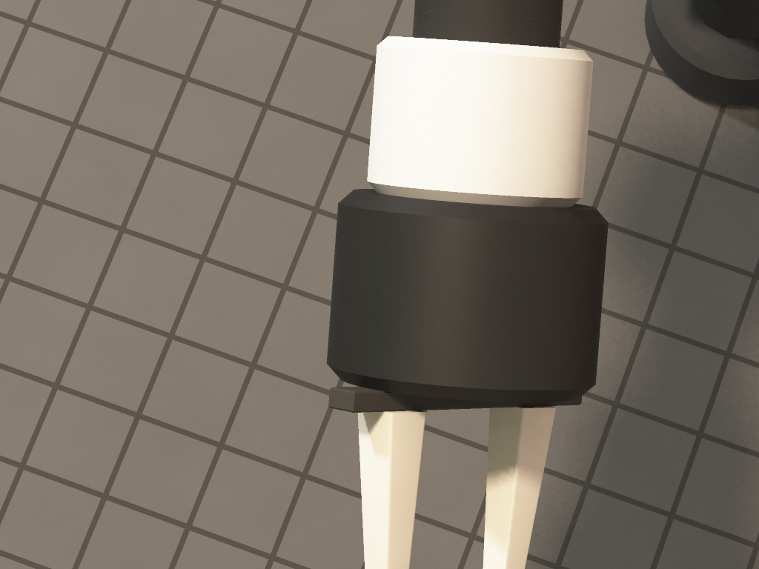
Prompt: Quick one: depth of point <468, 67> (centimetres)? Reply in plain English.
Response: Roughly 83.9 centimeters.

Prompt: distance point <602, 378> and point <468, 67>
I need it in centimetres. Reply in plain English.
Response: About 34.4 centimeters.

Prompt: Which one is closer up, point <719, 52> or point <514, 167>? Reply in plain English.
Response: Point <514, 167> is closer.

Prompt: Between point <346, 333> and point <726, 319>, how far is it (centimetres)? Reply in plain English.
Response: That's roughly 34.7 centimeters.

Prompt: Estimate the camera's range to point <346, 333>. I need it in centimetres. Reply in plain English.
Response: About 85.7 centimeters.

